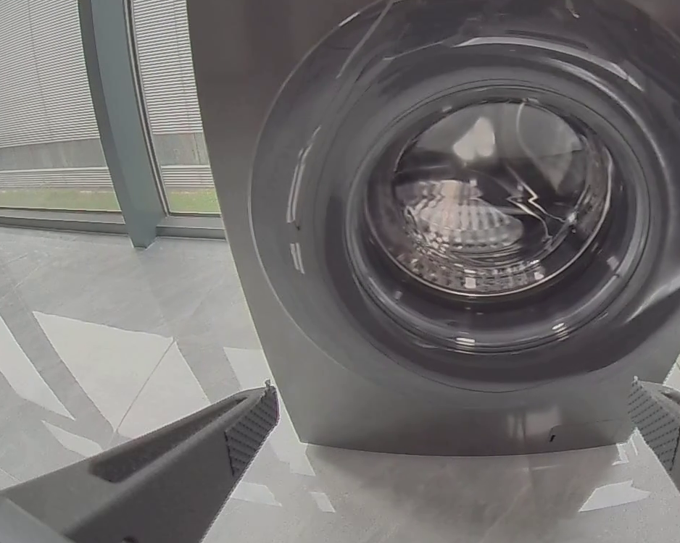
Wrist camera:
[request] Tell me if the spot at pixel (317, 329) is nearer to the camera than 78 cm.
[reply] yes
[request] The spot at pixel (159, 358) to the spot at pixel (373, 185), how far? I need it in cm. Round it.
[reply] Best guess: 79 cm.
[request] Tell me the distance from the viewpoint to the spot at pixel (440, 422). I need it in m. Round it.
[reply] About 0.56 m from the camera.
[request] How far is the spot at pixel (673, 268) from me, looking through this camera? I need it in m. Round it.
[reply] Depth: 0.32 m.
